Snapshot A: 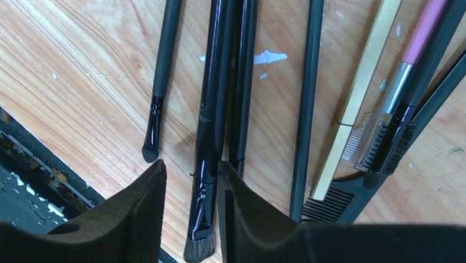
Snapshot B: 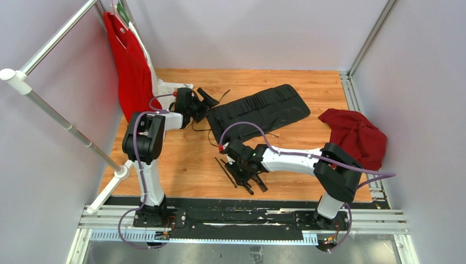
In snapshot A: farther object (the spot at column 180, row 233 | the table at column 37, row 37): The spot at column 180, row 233
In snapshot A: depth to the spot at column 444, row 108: 13.5cm
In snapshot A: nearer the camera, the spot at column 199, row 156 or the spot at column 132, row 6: The spot at column 132, row 6
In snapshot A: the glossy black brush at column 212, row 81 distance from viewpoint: 13.3cm
